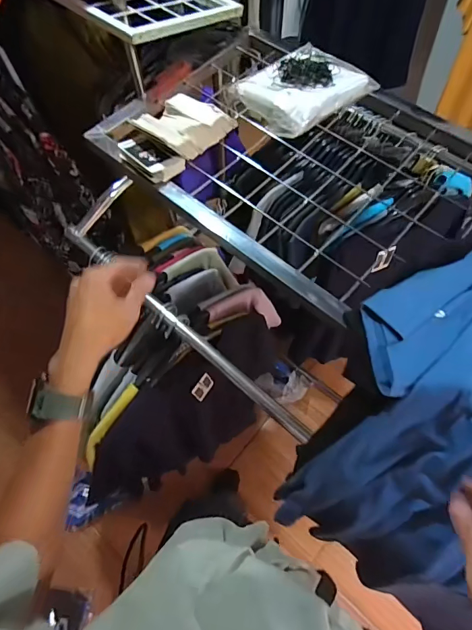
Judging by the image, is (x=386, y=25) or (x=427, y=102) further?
(x=427, y=102)

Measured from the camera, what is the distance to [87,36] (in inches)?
34.77

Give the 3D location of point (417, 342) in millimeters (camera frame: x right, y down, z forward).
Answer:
(194, 30, 425)

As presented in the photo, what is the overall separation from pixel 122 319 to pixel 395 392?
30.8 centimetres

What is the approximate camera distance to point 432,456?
435 millimetres

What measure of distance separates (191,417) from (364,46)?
1608mm

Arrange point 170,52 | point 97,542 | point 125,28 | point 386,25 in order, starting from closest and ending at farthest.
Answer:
1. point 125,28
2. point 170,52
3. point 97,542
4. point 386,25

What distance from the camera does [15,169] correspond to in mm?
848

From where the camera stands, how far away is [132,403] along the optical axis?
0.685 metres

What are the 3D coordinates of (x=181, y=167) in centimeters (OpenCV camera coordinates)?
(-8.0, -21.4, 57.6)

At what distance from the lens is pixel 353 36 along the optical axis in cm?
159.5

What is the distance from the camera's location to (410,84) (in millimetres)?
1690

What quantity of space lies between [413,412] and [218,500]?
0.440 meters

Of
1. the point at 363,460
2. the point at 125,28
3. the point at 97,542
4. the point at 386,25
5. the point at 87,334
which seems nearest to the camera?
the point at 87,334

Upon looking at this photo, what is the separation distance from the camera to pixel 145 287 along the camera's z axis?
0.487 metres

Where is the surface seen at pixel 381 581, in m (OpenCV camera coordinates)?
(0.208, 0.380, 0.567)

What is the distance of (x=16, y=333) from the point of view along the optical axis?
71.37 inches

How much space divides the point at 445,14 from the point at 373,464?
1.831m

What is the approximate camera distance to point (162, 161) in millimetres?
569

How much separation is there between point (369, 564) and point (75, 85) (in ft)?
3.619

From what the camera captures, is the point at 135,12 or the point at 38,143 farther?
the point at 38,143

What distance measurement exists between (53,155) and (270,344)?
0.864 m
